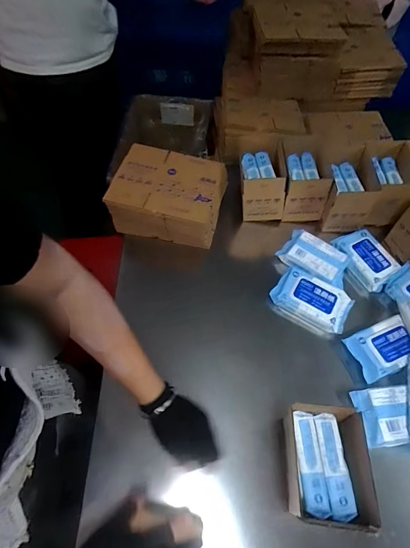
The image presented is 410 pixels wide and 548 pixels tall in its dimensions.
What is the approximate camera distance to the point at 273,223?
945mm

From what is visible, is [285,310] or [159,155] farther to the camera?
[159,155]

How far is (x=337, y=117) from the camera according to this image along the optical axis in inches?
46.92

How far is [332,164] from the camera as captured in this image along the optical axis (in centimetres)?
87.4

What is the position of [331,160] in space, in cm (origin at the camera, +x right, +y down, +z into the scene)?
(33.2, -29.8, 88.6)

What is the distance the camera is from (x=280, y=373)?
766mm

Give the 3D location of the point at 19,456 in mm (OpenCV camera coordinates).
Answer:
(-173, 169, 313)

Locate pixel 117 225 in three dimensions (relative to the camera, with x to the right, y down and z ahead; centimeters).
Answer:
(-23.3, -13.0, 89.7)

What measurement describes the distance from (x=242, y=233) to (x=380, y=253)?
0.369 metres

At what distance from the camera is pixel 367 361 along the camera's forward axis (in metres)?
0.728

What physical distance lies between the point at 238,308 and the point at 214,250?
0.286 metres

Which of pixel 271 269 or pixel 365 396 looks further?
pixel 271 269

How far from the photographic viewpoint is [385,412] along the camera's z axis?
65.7 centimetres

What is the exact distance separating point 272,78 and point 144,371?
1.013 m

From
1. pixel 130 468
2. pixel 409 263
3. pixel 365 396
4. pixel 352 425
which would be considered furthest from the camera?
pixel 409 263

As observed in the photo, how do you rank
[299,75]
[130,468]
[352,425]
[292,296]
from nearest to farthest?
1. [352,425]
2. [130,468]
3. [292,296]
4. [299,75]

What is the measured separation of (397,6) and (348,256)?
1220 millimetres

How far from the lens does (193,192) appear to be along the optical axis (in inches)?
32.89

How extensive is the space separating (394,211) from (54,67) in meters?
1.082

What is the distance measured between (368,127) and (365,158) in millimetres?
305

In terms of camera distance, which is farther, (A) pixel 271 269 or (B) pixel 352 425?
(A) pixel 271 269

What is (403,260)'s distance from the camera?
0.890 metres

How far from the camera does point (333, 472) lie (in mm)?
528
